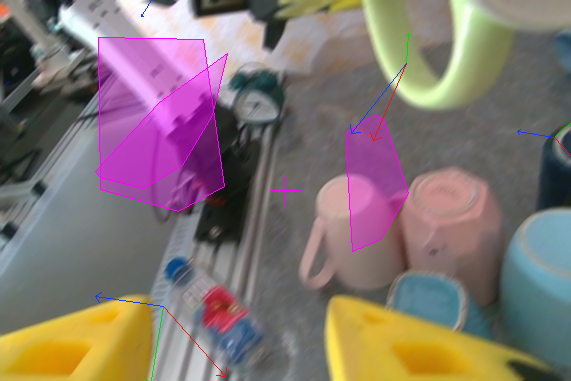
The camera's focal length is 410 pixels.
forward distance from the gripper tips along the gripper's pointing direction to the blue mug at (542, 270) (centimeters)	14.0
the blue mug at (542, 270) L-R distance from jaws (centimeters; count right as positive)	19.9
